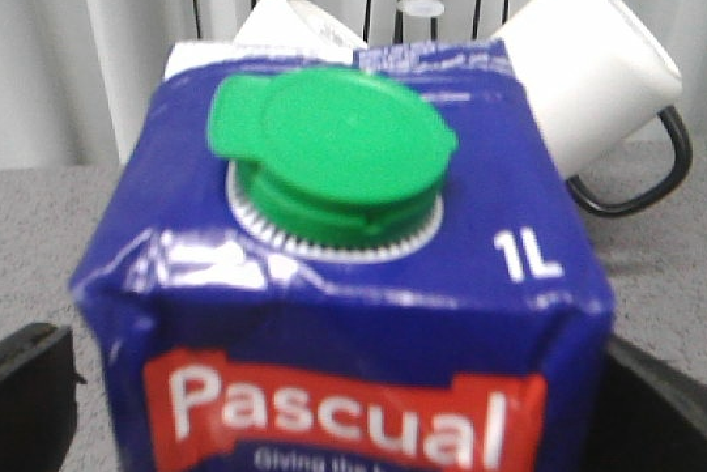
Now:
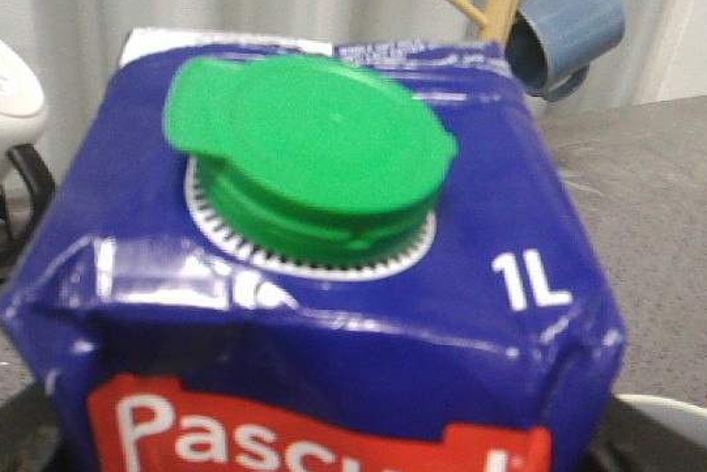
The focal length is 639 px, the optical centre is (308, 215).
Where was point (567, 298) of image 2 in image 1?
moved
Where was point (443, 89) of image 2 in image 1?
moved
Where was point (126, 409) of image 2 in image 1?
moved
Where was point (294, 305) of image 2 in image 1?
moved
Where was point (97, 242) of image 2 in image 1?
moved
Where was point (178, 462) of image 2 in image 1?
moved
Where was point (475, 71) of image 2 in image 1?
moved
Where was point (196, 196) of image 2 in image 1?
moved
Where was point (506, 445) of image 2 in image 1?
moved
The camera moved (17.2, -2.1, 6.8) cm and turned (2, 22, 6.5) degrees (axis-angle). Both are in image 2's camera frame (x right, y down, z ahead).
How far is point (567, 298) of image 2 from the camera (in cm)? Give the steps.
In image 1: it moved, so can't triangulate
Depth: about 6.5 cm
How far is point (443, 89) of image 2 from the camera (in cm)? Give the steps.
In image 1: it moved, so can't triangulate
Depth: about 9.2 cm
